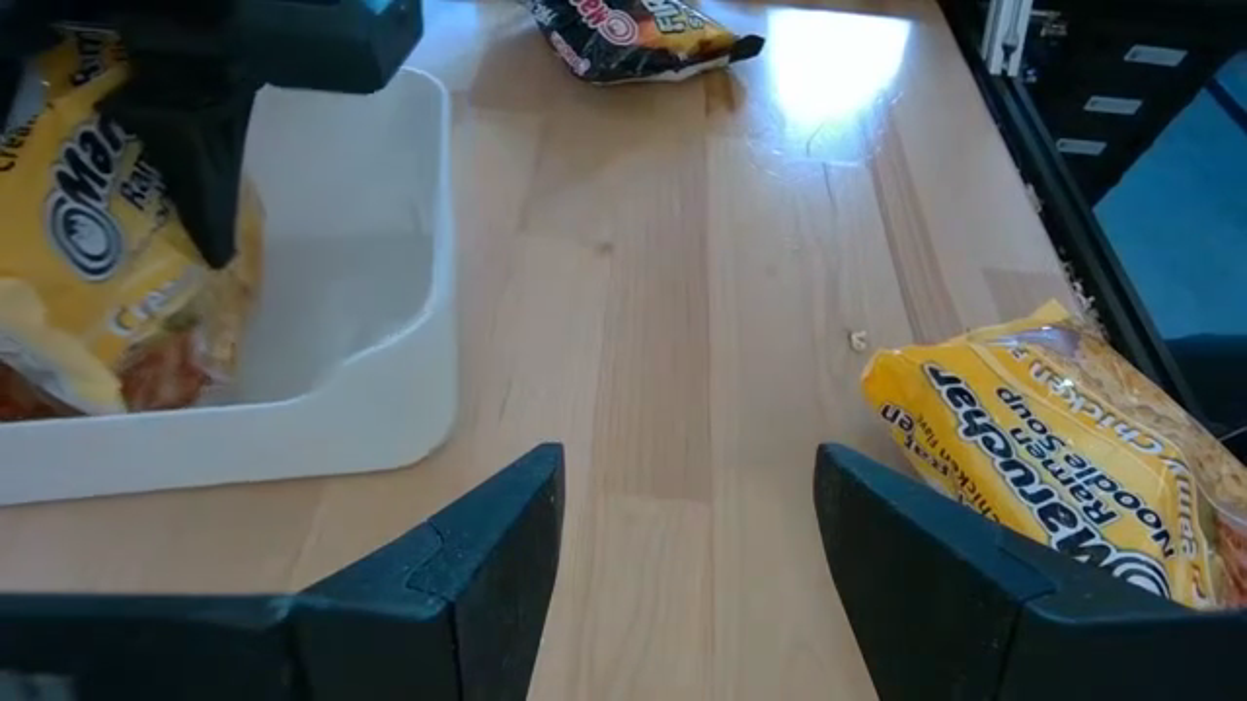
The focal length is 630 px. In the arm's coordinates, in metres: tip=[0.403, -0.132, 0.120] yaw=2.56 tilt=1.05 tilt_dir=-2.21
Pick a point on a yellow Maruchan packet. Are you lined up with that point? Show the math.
Yellow Maruchan packet: at (108, 215)
Where the gripper would land if it went straight down: (622, 655)
Offset right in the picture ≈ -0.159 m
Offset up in the picture ≈ 0.091 m
Picture right, in the arm's axes = (cos(yaw), sin(yaw)) = (cos(2.56), sin(2.56)) = (-0.836, 0.549)
Picture up, in the arm's axes = (-sin(yaw), cos(yaw)) = (-0.549, -0.836)
Move = offset right × picture right + offset up × picture up = -0.159 × (-0.836, 0.549) + 0.091 × (-0.549, -0.836) = (0.083, -0.163) m
New position = tip + move = (0.403, -0.132) + (0.083, -0.163) = (0.486, -0.295) m
Distance to move = √(0.083² + (-0.163)²) = 0.183 m
Lined up (within 0.02 m)? 0.183 ≥ 0.02, so no
